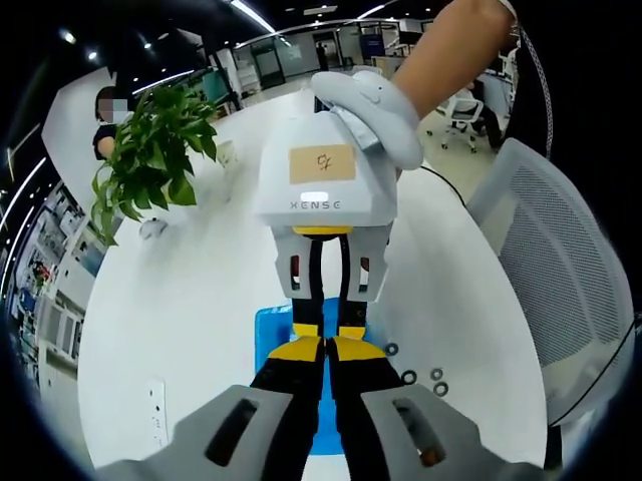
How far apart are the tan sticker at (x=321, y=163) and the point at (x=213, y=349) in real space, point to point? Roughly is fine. Roughly 31 cm.
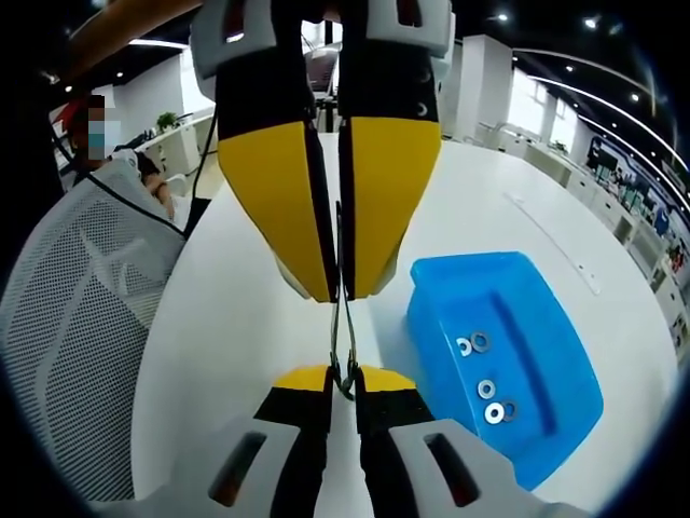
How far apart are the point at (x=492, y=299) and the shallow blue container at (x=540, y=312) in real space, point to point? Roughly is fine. Roughly 5 cm.
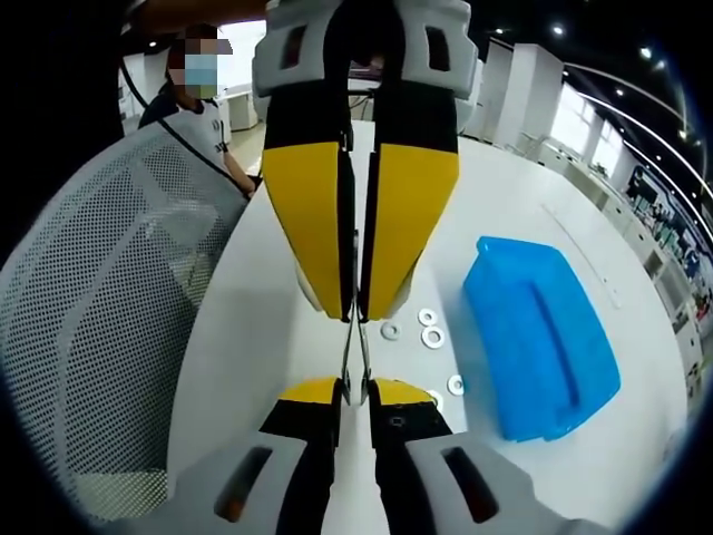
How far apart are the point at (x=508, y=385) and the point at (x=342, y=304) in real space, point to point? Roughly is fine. Roughly 14 cm.
